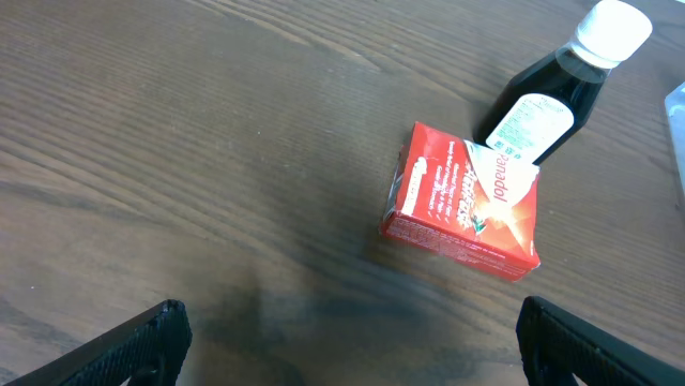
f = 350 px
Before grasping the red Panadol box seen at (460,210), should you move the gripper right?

Yes.

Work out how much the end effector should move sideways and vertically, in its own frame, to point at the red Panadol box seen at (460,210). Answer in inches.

2.6 to the right, then 0.9 down

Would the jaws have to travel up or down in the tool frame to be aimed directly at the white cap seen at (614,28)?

up

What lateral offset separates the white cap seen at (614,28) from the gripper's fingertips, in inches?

5.4 to the right

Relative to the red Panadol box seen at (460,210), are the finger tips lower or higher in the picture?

Lower.

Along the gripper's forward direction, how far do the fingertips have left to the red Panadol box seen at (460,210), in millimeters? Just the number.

100

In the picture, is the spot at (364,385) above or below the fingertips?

Below.

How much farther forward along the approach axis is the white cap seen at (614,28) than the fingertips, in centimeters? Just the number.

12.3

